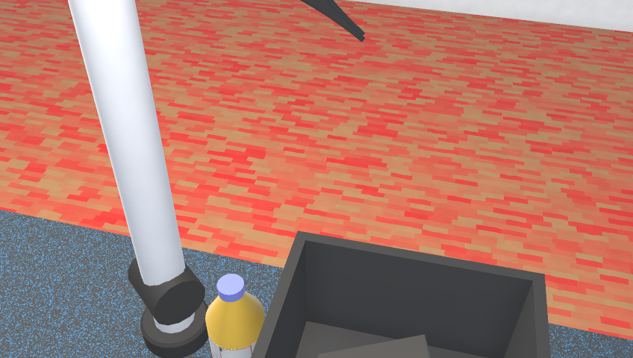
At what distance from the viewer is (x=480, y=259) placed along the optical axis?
1809 millimetres

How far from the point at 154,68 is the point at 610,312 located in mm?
2088

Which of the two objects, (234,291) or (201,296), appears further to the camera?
(201,296)

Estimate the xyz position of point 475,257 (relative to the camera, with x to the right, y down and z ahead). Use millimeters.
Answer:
(494, 245, 1816)

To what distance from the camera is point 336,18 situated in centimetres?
71.3

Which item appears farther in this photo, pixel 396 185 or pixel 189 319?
pixel 396 185

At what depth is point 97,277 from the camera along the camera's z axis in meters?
0.896

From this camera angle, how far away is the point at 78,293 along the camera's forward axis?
87.3cm

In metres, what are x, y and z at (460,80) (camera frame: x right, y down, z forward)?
(0.650, -0.445, 2.623)

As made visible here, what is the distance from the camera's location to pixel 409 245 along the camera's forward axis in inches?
72.99

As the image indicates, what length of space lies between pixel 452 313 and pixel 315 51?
2.225m

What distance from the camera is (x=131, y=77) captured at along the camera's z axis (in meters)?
0.536

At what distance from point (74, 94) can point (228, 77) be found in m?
0.668

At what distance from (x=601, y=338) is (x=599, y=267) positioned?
1.082m

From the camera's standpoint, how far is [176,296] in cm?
72.0

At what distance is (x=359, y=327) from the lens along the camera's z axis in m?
0.813

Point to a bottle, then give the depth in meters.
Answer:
[234,319], 0.656 meters

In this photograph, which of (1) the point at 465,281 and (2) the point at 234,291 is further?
(1) the point at 465,281
